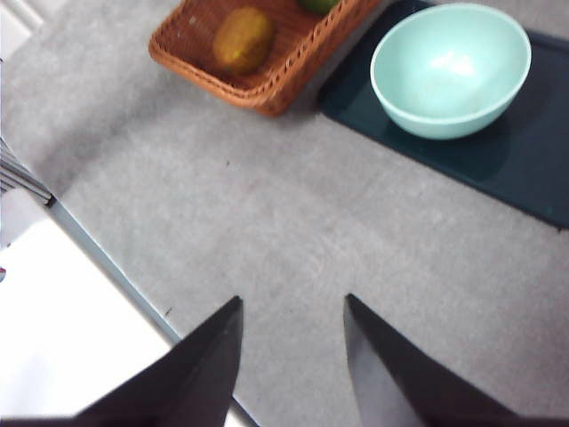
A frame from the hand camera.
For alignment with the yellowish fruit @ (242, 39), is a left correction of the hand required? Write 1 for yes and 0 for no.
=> 1
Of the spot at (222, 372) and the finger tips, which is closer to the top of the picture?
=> the finger tips
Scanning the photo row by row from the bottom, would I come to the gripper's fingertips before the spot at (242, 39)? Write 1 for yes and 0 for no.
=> 1
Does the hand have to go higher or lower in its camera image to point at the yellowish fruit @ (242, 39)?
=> up
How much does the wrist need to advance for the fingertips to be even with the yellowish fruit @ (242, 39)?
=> about 0.342 metres
